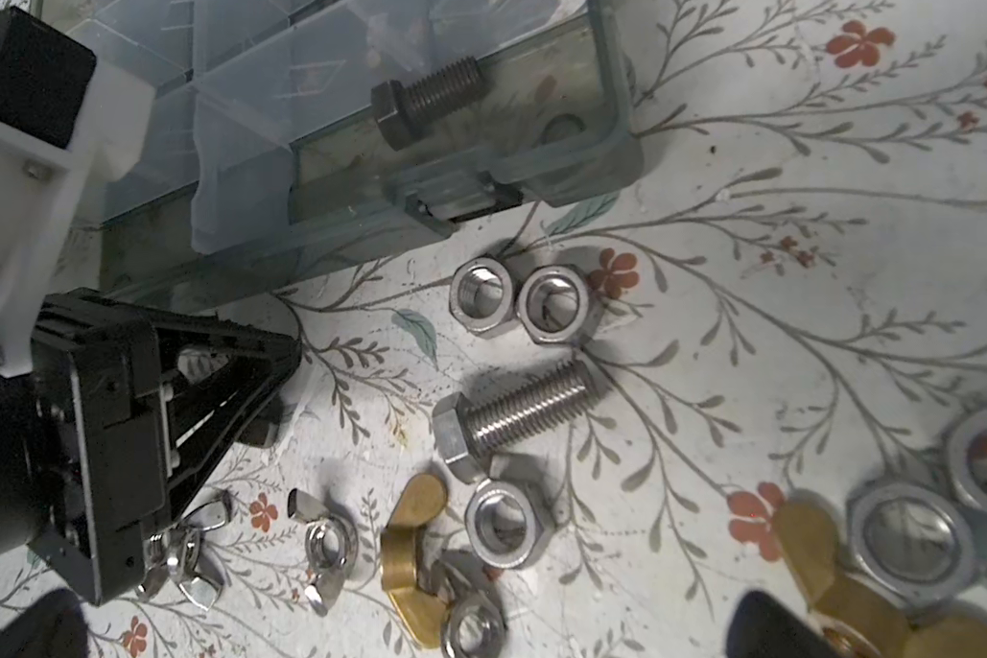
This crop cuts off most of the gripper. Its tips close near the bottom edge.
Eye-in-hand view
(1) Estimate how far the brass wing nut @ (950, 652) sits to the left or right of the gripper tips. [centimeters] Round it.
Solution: right 12
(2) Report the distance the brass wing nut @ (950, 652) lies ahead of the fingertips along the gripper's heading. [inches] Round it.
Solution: 1
